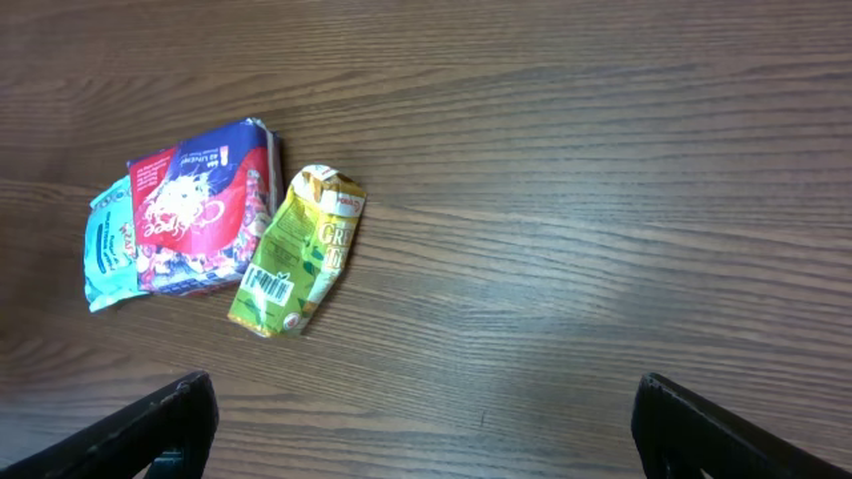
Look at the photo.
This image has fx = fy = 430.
If the frame were rotated by two half-turns, where would the teal packet at [111, 240] sit relative to the pale green packet at [294, 270], left or right? -> Left.
If you trim the photo inward from its right edge, which gets cut off first, the teal packet at [111, 240] or the pale green packet at [294, 270]? -> The pale green packet.
